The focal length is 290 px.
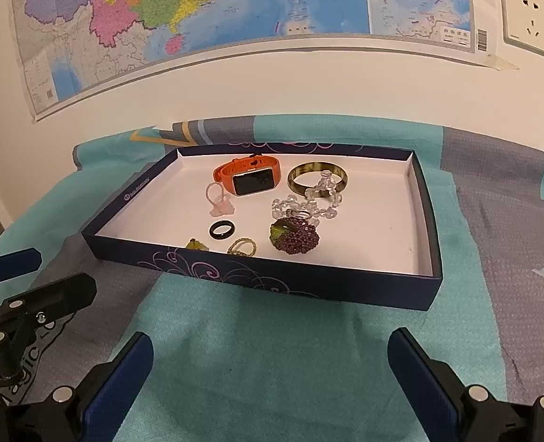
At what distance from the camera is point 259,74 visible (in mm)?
364

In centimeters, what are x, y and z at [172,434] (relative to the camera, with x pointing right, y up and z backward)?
(-5.4, -11.2, -11.6)

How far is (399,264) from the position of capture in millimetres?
197

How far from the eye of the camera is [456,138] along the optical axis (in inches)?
12.03

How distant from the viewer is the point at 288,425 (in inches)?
4.64

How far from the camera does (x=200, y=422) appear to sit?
122 millimetres

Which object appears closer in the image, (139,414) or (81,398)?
(81,398)

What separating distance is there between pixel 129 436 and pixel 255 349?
0.094 m

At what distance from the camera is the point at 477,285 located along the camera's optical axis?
0.168 meters

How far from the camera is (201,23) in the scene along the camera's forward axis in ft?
1.100

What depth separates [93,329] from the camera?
0.179 m

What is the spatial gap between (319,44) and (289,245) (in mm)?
269

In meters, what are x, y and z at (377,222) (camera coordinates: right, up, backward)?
(0.091, 0.000, -0.238)

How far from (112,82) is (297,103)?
344 mm

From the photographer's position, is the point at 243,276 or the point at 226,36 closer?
the point at 243,276

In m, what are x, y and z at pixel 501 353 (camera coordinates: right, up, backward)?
(0.144, -0.076, -0.122)

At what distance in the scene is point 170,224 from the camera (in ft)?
0.904

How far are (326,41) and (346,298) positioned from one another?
0.311 m

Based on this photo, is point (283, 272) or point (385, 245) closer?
point (283, 272)

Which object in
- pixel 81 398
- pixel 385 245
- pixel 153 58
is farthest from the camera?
pixel 153 58

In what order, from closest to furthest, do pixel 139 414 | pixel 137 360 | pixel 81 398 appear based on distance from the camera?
pixel 81 398, pixel 137 360, pixel 139 414

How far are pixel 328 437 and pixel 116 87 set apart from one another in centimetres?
57.3

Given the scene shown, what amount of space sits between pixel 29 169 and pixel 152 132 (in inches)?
24.52
